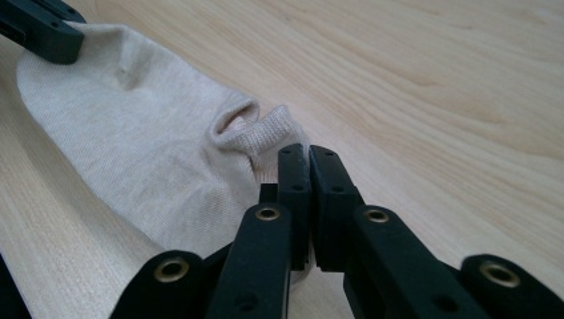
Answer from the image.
Give me the range from the camera to the sock at (135, 133). (Unit: millimetres) Return JSON.
=> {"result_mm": 136}
What's the depth to the point at (264, 160)? (Unit: millimetres) Return JSON.
=> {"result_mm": 108}
What distance separates the point at (375, 32) from the camera? (Unit: millimetres) Return JSON.
=> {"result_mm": 251}
i need the depth for the point at (125, 270)
(Unit: millimetres) Return JSON.
=> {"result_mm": 133}
